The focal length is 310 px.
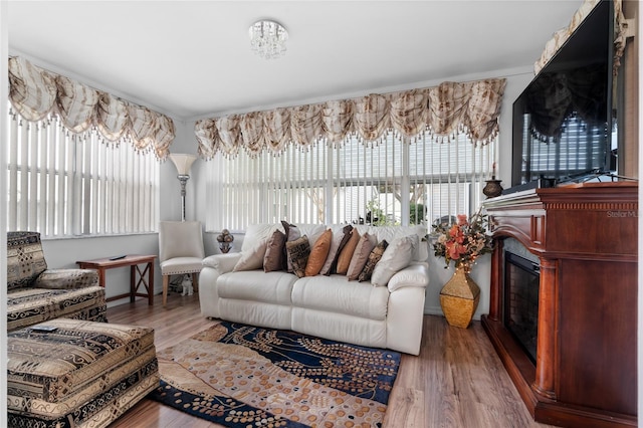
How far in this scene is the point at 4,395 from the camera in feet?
1.48

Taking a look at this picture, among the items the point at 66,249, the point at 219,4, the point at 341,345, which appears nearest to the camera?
the point at 219,4

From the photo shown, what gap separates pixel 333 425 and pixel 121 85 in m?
3.74

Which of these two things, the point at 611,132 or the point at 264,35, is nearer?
the point at 611,132

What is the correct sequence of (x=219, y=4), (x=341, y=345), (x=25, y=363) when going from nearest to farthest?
(x=25, y=363)
(x=219, y=4)
(x=341, y=345)

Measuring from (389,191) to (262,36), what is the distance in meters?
2.00

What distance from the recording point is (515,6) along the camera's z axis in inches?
80.7

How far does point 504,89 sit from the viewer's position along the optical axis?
117 inches

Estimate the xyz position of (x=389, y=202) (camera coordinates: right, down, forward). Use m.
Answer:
(0.77, -0.13, 3.46)

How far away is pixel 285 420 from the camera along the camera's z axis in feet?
5.04

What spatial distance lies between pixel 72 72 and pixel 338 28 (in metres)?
2.65

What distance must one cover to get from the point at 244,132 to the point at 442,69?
2.38m

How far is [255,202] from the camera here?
409 cm

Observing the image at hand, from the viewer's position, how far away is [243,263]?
118 inches

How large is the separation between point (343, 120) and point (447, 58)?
46.6 inches

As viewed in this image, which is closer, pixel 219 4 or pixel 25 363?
pixel 25 363

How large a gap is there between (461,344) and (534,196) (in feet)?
4.85

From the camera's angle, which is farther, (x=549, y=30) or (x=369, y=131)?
(x=369, y=131)

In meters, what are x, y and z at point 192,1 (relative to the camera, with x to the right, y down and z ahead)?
(-0.84, -1.38, 1.99)

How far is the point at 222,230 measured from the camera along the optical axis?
168 inches

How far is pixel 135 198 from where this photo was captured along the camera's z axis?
3.80 meters

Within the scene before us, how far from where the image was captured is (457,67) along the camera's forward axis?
2928 mm

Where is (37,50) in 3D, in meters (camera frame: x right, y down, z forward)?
(-2.42, -1.39, 2.62)
